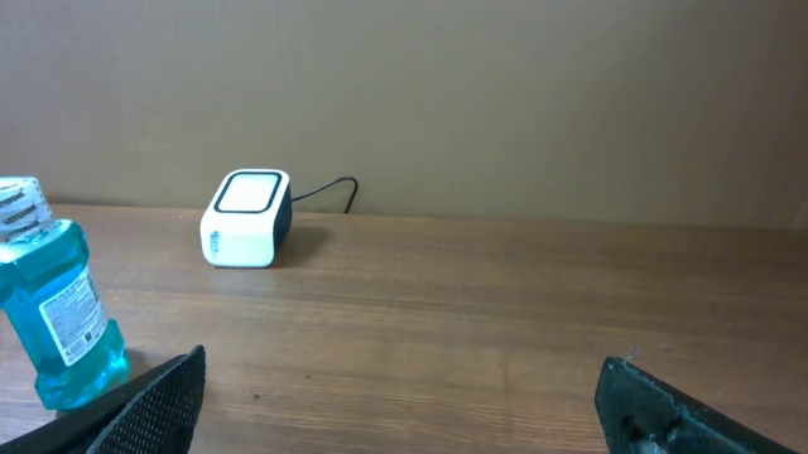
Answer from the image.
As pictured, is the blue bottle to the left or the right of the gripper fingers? left
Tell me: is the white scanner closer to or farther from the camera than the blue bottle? farther
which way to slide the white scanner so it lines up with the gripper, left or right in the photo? right
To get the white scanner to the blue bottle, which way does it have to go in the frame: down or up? down
